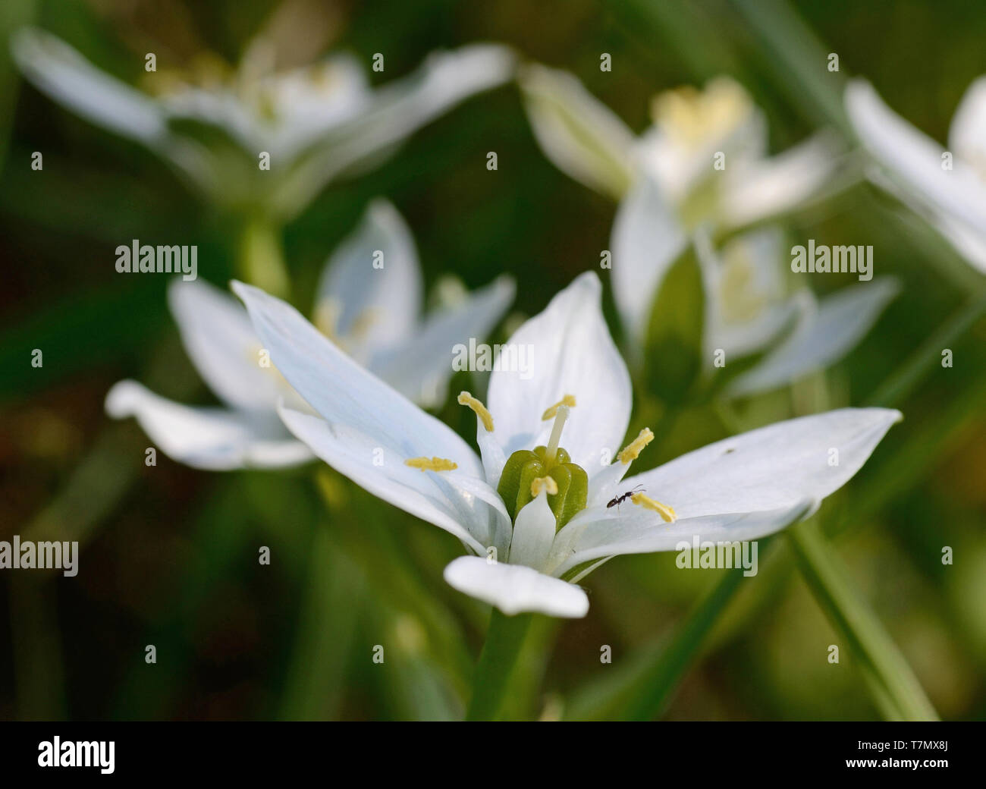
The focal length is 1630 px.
the flower stalk at 497,664 depth value:
3.6 inches
camera depth of the curved petal at 769,464:
3.5 inches
the green stem at 858,627 depth value:
4.0 inches
measured depth of the flower center at 546,473:
3.6 inches
point-to-point distance the flower stalk at 497,664–the star of bethlehem flower at 553,456:
0.5 inches
lens-to-star of bethlehem flower at 553,456 distance:
3.6 inches
lens-to-point 660,335 distance:
4.4 inches
estimated depth of point 546,388:
3.9 inches
